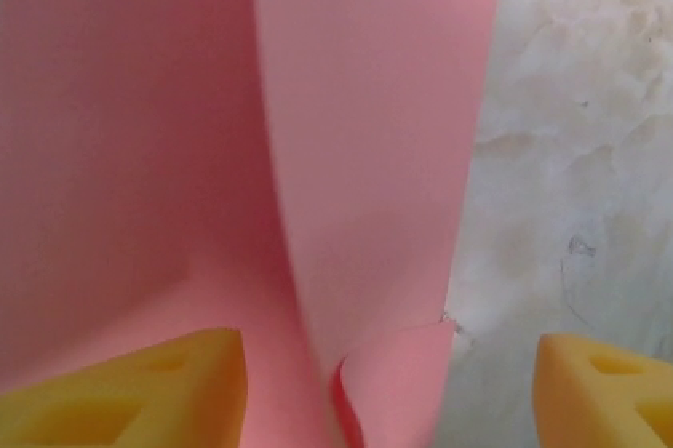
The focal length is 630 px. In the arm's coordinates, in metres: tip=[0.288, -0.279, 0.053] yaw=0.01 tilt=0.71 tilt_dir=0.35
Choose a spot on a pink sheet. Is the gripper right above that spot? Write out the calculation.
Pink sheet: at (135, 215)
Going straight down, the gripper lands at: (264, 269)
Error right in the picture ≈ -0.023 m
Error up in the picture ≈ 0.016 m
Picture right, in the arm's axes = (cos(yaw), sin(yaw)) = (cos(0.01), sin(0.01)) = (1.000, 0.010)
Picture up, in the arm's axes = (-sin(yaw), cos(yaw)) = (-0.010, 1.000)
Move = error right · picture right + error up · picture up = -0.023 · (1.000, 0.010) + 0.016 · (-0.010, 1.000) = (-0.023, 0.016) m
New position = tip + move = (0.288, -0.279) + (-0.023, 0.016) = (0.265, -0.263) m
Distance to move = √((-0.023)² + 0.016²) = 0.028 m
Lined up (within 0.02 m)? 0.028 ≥ 0.02, so no
